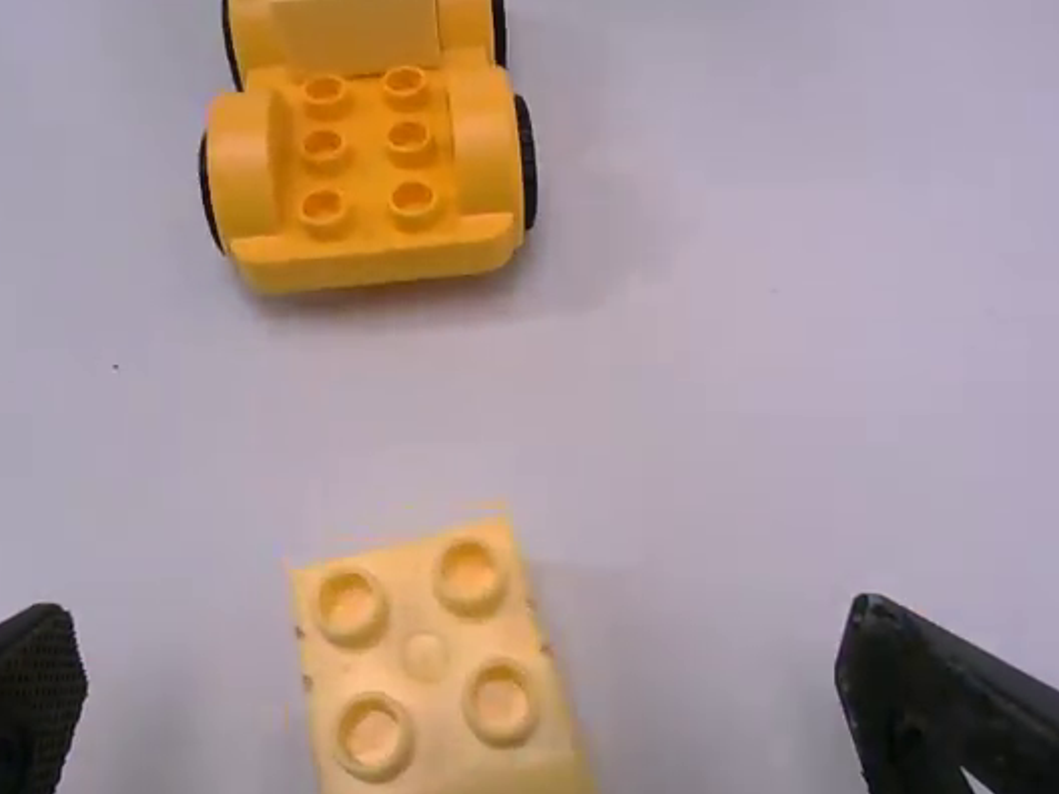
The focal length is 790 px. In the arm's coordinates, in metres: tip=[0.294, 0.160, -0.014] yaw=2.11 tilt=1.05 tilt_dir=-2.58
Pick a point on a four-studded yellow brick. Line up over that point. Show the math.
Four-studded yellow brick: at (450, 780)
Spot straight below the gripper: (459, 658)
Error right in the image ≈ -0.002 m
Error up in the image ≈ -0.014 m
Image right, in the arm's axes = (cos(yaw), sin(yaw)) = (cos(2.11), sin(2.11)) = (-0.513, 0.858)
Image up, in the arm's axes = (-sin(yaw), cos(yaw)) = (-0.858, -0.513)
Move = error right × image right + error up × image up = -0.002 × (-0.513, 0.858) + (-0.014) × (-0.858, -0.513) = (0.013, 0.005) m
Goal = tip + move = (0.294, 0.160) + (0.013, 0.005) = (0.307, 0.165) m
Distance to move = √(0.013² + 0.005²) = 0.014 m
Lined up before moving (within 0.02 m)? 0.014 < 0.02, so yes
